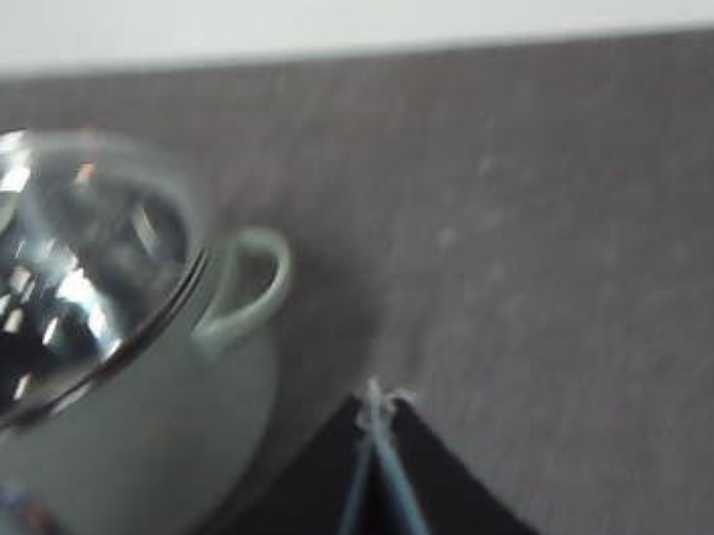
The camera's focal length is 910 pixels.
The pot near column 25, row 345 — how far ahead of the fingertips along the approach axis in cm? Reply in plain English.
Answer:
Around 35.6 cm to go.
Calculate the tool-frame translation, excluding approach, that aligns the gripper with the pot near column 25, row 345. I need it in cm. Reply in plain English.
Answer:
Go 20.5 cm to the left and 17.7 cm down.
